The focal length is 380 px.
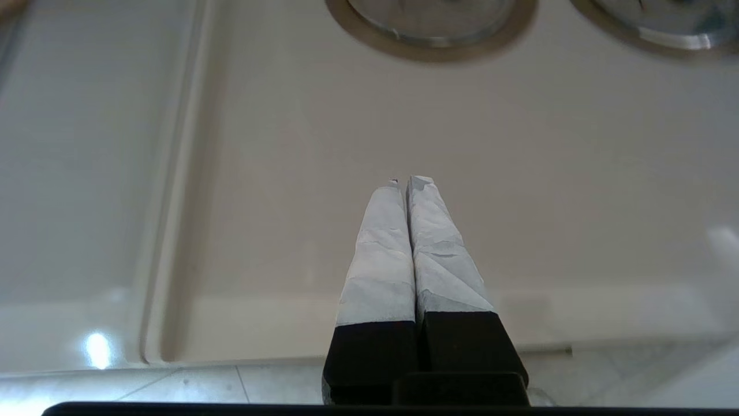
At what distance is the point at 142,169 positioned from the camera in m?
0.405

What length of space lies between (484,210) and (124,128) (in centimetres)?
41.3

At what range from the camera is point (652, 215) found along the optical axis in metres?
0.408

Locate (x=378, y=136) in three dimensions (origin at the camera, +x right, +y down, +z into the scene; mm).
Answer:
(9, -88, 436)

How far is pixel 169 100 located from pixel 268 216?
193 mm

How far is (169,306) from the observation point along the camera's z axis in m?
0.352

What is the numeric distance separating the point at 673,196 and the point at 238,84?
0.519 meters

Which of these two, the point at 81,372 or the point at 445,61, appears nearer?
the point at 81,372

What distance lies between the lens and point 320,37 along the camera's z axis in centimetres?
49.4

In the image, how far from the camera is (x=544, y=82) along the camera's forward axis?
472 mm

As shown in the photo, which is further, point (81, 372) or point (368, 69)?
point (368, 69)

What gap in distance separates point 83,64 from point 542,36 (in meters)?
0.583

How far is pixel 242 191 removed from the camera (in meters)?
0.406

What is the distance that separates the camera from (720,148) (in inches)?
17.22

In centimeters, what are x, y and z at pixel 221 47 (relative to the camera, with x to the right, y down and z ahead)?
(-19.1, -21.2, 47.9)

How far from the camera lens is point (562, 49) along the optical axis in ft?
1.619

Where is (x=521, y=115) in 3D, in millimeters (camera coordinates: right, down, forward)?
(181, -118, 453)

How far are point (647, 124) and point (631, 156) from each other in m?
0.053

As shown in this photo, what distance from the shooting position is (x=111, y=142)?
0.417 m

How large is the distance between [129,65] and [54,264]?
252 millimetres
